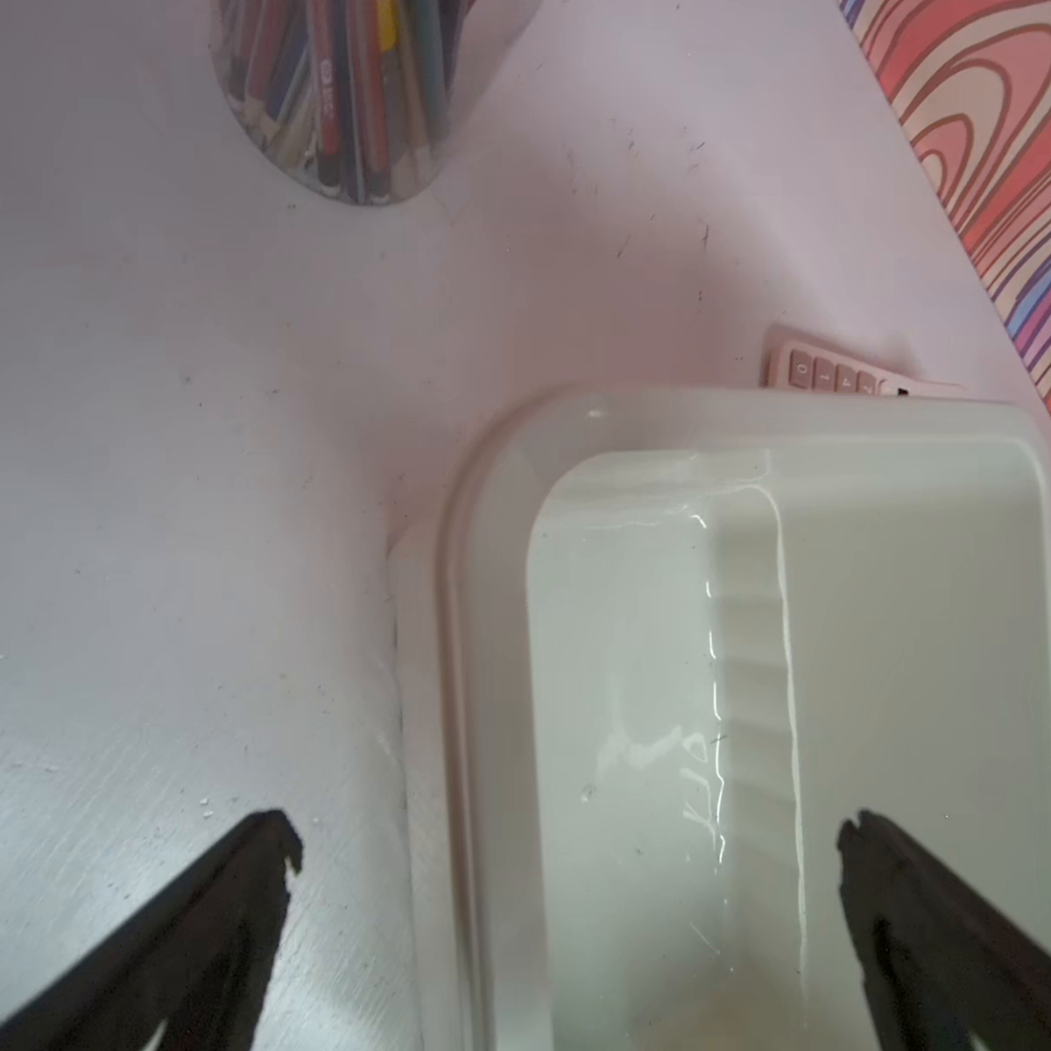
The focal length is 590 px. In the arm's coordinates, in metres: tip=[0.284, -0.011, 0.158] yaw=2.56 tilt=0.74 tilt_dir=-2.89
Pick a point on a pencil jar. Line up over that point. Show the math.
Pencil jar: at (350, 81)
Where the gripper would land: (356, 680)
Gap right in the image ≈ -0.015 m
Gap up in the image ≈ 0.178 m
Image right, in the arm's axes = (cos(yaw), sin(yaw)) = (cos(2.56), sin(2.56)) = (-0.836, 0.549)
Image up, in the arm's axes = (-sin(yaw), cos(yaw)) = (-0.549, -0.836)
Move = gap right · image right + gap up · image up = -0.015 · (-0.836, 0.549) + 0.178 · (-0.549, -0.836) = (-0.085, -0.157) m
New position = tip + move = (0.284, -0.011) + (-0.085, -0.157) = (0.199, -0.168) m
Distance to move = √((-0.085)² + (-0.157)²) = 0.179 m
Lined up already (within 0.02 m)? 0.179 ≥ 0.02, so no
